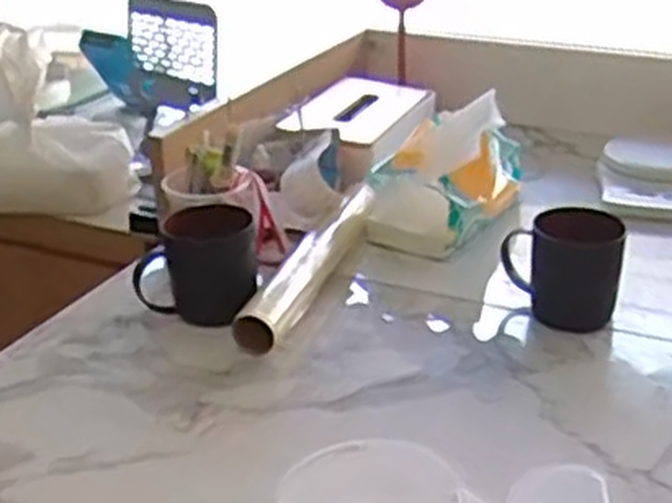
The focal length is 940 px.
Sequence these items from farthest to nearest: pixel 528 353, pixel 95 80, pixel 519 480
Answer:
pixel 95 80 > pixel 528 353 > pixel 519 480

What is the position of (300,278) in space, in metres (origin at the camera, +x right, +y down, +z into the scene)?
(-0.033, 0.026, 0.896)

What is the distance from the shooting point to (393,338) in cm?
87.1

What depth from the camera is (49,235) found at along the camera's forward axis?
3.733 ft

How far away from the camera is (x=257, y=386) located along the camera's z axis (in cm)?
79.7

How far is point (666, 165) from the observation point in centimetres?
105.5

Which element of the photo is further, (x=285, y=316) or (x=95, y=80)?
(x=95, y=80)

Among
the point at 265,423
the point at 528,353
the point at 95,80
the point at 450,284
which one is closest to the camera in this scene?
the point at 265,423

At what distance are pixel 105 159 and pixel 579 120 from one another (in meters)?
0.63

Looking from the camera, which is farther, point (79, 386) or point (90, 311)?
point (90, 311)

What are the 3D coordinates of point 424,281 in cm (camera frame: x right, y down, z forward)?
(9.1, 3.1, 95.9)

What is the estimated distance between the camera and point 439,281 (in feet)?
3.19

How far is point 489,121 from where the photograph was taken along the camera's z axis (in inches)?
41.50

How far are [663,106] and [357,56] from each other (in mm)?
461

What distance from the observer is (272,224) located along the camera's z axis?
1020 millimetres

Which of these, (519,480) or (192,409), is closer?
(519,480)

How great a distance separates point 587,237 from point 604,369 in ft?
0.41

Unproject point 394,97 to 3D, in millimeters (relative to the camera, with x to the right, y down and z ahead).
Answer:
(79, -204, 1252)

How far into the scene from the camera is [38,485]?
0.70 meters

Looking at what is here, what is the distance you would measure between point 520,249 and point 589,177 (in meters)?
0.21

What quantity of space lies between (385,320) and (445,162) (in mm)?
184

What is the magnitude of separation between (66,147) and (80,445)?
20.80 inches

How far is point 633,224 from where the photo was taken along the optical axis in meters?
1.01
